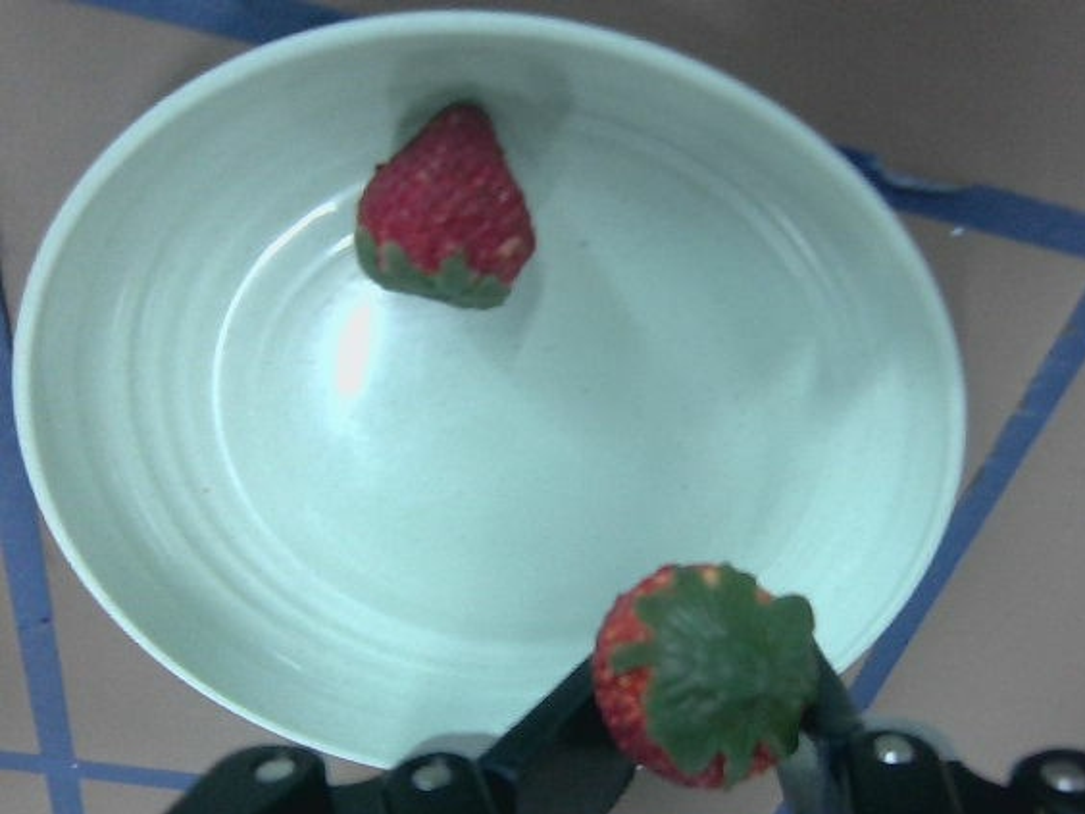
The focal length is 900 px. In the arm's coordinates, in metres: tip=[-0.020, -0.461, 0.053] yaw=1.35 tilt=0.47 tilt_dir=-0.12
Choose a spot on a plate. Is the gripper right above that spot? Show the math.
Plate: pixel (370, 508)
Spot straight below the gripper: (669, 447)
Gap right in the image: about -0.073 m
Gap up in the image: about -0.014 m
Image right, in the arm's axes = (cos(yaw), sin(yaw)) = (cos(1.35), sin(1.35)) = (0.219, 0.976)
Image up, in the arm's axes = (-sin(yaw), cos(yaw)) = (-0.976, 0.219)
Move = gap right * image right + gap up * image up = -0.073 * (0.219, 0.976) + (-0.014) * (-0.976, 0.219) = (-0.002, -0.074) m
Target = tip + move = (-0.020, -0.461) + (-0.002, -0.074) = (-0.022, -0.535) m
Length of the move = sqrt((-0.002)^2 + (-0.074)^2) = 0.074 m
Lined up (within 0.02 m)? 0.074 >= 0.02, so no
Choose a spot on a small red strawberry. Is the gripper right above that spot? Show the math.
Small red strawberry: pixel (443, 226)
Spot straight below the gripper: (669, 447)
Gap right in the image: about -0.041 m
Gap up in the image: about 0.064 m
Image right, in the arm's axes = (cos(yaw), sin(yaw)) = (cos(1.35), sin(1.35)) = (0.219, 0.976)
Image up, in the arm's axes = (-sin(yaw), cos(yaw)) = (-0.976, 0.219)
Move = gap right * image right + gap up * image up = -0.041 * (0.219, 0.976) + 0.064 * (-0.976, 0.219) = (-0.071, -0.026) m
Target = tip + move = (-0.020, -0.461) + (-0.071, -0.026) = (-0.091, -0.487) m
Length of the move = sqrt((-0.071)^2 + (-0.026)^2) = 0.076 m
Lined up (within 0.02 m)? 0.076 >= 0.02, so no
